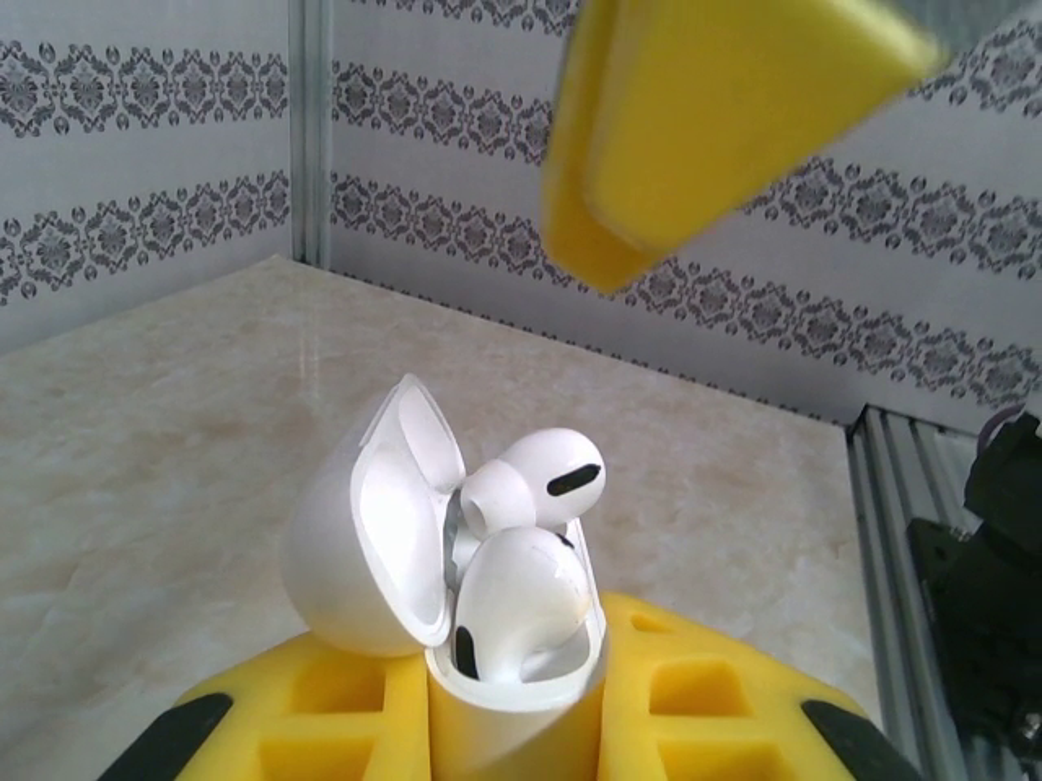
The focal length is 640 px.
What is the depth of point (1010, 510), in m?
0.371
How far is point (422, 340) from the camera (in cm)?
68.2
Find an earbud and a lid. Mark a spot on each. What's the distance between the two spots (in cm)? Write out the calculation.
Earbud: pixel (526, 597), depth ≈ 7.0 cm
Lid: pixel (363, 545), depth ≈ 6.1 cm
Difference across the image ≈ 1.8 cm
Depth difference = 7.0 - 6.1 = 0.9 cm
Straight-line distance = sqrt(difference across the image^2 + depth difference^2) = sqrt(1.8^2 + 0.9^2) = 2.0 cm
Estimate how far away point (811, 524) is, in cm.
50.2
